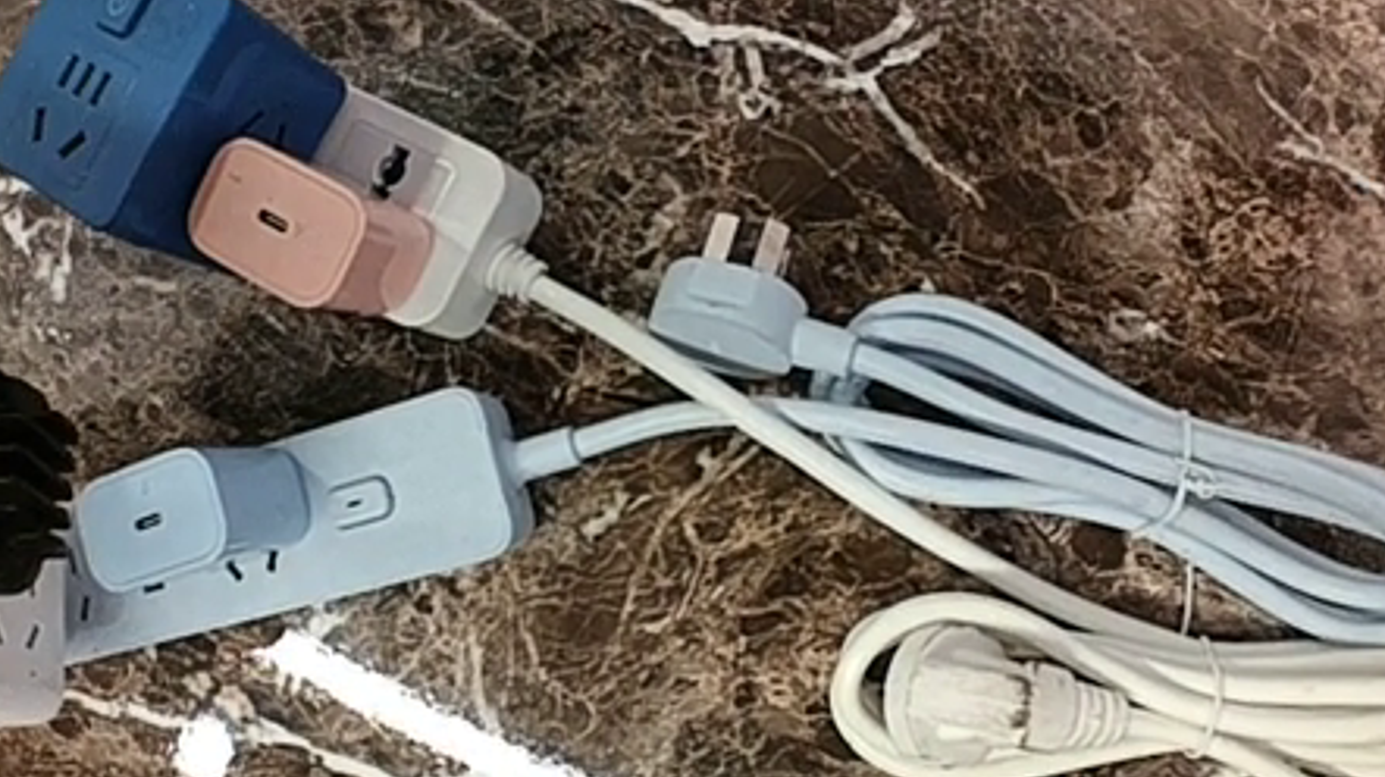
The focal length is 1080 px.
* **the pink charger real width:** 1.1 inches
* **depth order the pink charger vs the white adapter located at [480, 205] - farther:** the white adapter
